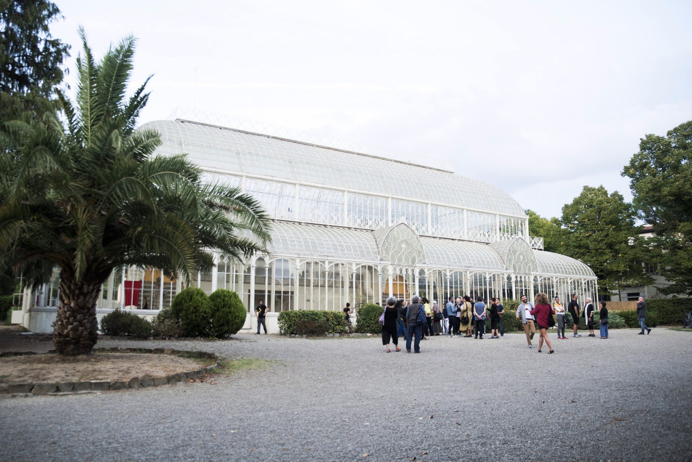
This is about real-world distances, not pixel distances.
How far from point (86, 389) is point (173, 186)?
14.8ft

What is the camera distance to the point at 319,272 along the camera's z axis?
81.0 feet

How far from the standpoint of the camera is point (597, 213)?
43031mm

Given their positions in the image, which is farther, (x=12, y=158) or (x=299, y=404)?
(x=12, y=158)

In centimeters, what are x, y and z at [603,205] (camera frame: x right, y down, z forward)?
(2107, -211, 4244)

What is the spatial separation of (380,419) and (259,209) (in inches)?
307

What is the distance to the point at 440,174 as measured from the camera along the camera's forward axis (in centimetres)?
3781

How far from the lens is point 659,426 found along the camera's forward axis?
632 centimetres

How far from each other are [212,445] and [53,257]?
28.3 ft

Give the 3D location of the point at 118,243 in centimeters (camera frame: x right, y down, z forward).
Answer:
(-541, 31, 1231)

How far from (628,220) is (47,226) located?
42406mm

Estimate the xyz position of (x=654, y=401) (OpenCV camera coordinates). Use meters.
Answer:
(4.66, 2.57, 7.81)

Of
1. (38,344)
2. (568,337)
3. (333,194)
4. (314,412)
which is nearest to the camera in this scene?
(314,412)

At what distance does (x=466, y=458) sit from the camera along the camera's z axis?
17.1 ft

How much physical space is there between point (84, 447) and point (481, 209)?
33.1 metres

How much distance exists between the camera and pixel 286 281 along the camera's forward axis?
23906mm

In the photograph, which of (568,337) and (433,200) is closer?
(568,337)

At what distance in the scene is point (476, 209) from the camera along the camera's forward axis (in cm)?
3575

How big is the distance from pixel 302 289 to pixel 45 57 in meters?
14.3

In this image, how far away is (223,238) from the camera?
13.9 meters

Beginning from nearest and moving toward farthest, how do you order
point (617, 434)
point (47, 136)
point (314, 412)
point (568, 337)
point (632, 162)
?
point (617, 434)
point (314, 412)
point (47, 136)
point (568, 337)
point (632, 162)

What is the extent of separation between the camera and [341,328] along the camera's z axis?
22.3m

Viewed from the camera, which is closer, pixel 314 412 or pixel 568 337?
pixel 314 412
